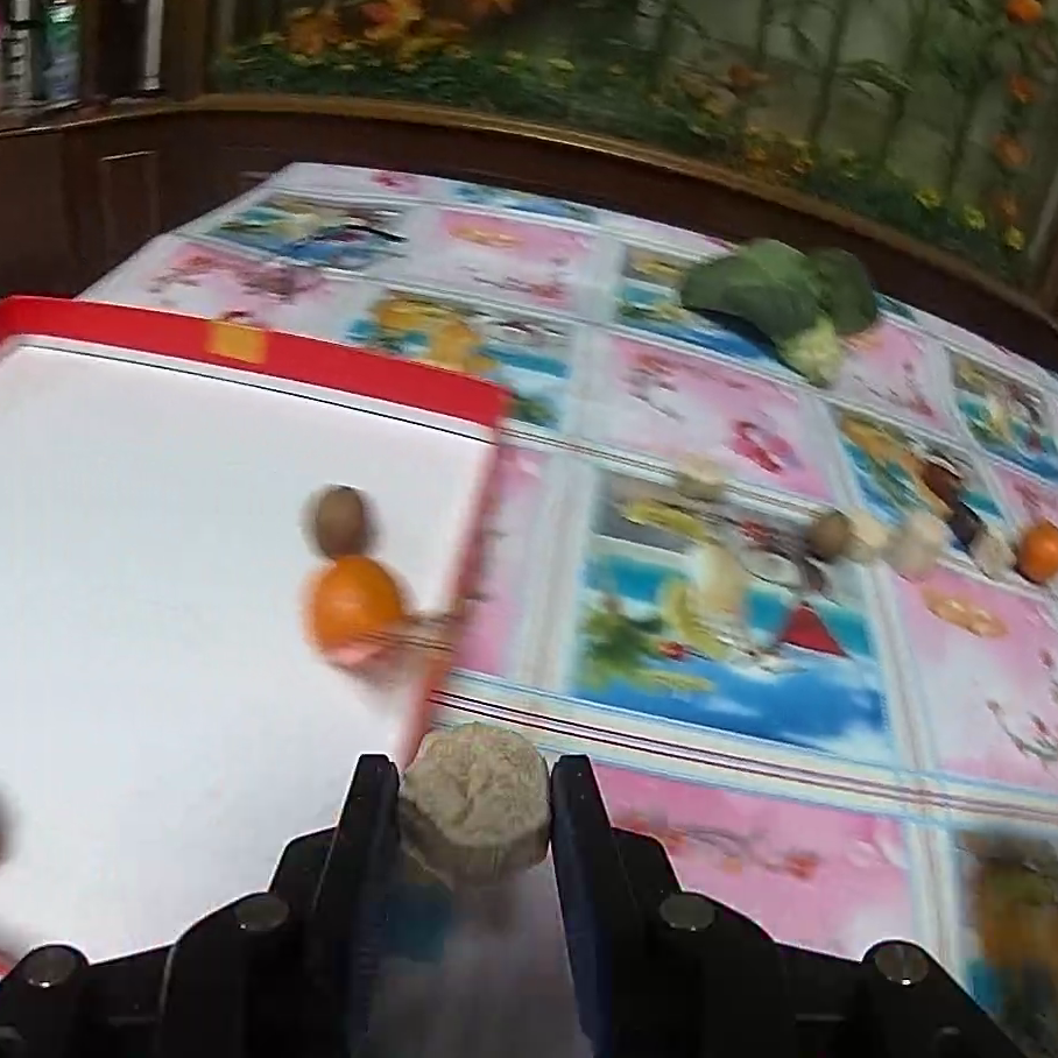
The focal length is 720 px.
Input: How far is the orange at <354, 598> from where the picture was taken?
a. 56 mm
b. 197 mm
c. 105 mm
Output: b. 197 mm
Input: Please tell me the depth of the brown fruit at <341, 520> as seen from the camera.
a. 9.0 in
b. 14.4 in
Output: a. 9.0 in
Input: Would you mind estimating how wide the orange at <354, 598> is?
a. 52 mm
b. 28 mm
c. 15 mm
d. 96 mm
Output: b. 28 mm
